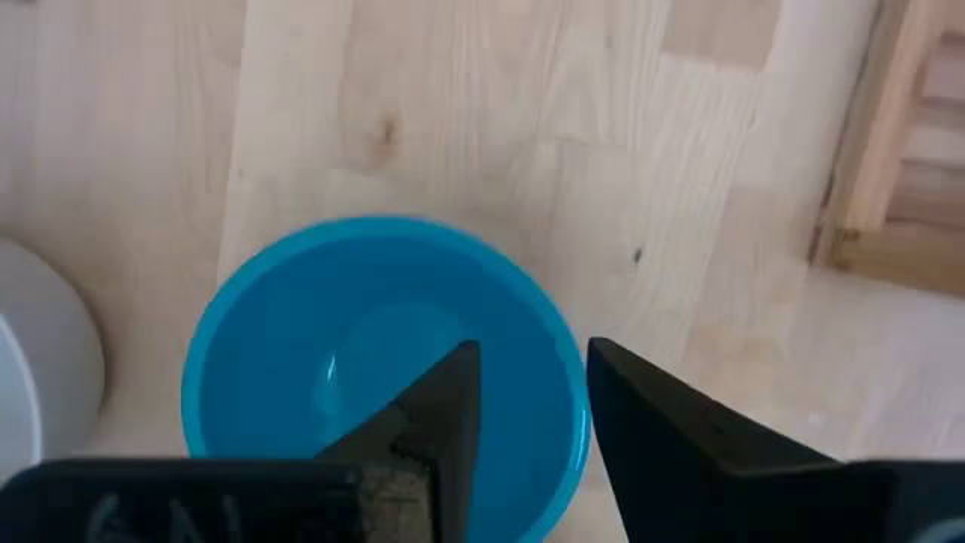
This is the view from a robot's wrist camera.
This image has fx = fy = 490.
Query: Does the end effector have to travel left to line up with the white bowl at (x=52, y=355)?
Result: Yes
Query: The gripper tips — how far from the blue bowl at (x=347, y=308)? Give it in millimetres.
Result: 140 mm
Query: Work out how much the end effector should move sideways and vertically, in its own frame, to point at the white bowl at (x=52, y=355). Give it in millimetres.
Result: 191 mm to the left; 46 mm down
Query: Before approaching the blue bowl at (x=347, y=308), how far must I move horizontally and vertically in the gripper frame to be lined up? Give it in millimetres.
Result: 75 mm to the left; 39 mm down
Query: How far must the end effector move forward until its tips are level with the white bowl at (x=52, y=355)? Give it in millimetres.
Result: 80 mm
